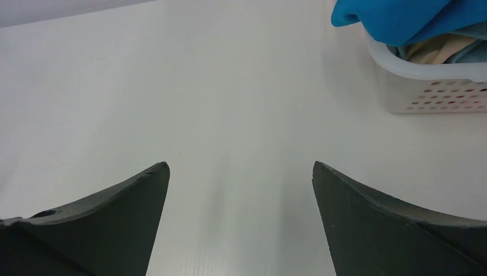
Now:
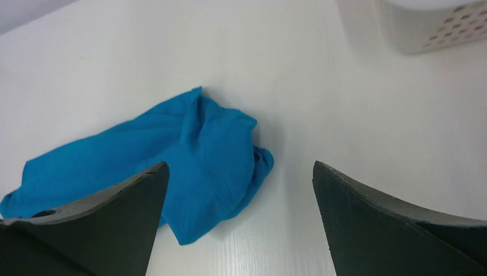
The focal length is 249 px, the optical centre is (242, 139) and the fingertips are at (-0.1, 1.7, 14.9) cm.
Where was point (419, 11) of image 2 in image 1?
[404, 78]
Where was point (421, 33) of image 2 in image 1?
[405, 97]
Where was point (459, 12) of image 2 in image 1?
[435, 86]
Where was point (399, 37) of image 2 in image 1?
[388, 97]
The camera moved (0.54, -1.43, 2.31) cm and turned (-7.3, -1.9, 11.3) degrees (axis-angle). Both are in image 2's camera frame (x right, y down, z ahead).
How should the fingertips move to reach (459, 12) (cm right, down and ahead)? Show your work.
In image 1: (435, 86)
Lens distortion: small
Without the rotation = (435, 86) rotated by (7.3, 1.9, -11.3) degrees = (440, 9)
Parallax in x = 440 − 459 = -19 px
Pixels from centre = 440 − 242 = 198 px
Depth = (focal length × move right − pixels from centre × move ahead) ÷ parallax = (249 × 0.54 − 198 × 2.31) ÷ (-19) = (134.46 − 457.38) ÷ (-19) = -322.92 ÷ (-19) = 17.0 cm
Right of the camera ≈ 15.0 cm
Down from the camera ≈ -8.7 cm
Offset = (right, down, depth) − fingertips = (15.0, -8.7, 17.0) − (-0.1, 1.7, 14.9) = (15.1, -10.4, 2.1) cm
Would closing now pinch that exact spot? no
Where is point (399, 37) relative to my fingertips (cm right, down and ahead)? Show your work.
In image 1: (388, 97)
Lens distortion: small
Without the rotation = (388, 97) rotated by (7.3, 1.9, -11.3) degrees = (390, 32)
Parallax in x = 390 − 399 = -9 px, too small to triangulate
Depth by eye ≈ 22.8 cm
Right of the camera ≈ 14.6 cm
Down from the camera ≈ -9.4 cm
Offset = (right, down, depth) − fingertips = (14.6, -9.4, 22.8) − (-0.1, 1.7, 14.9) = (14.7, -11.1, 7.9) cm
Would closing now pinch that exact spot? no
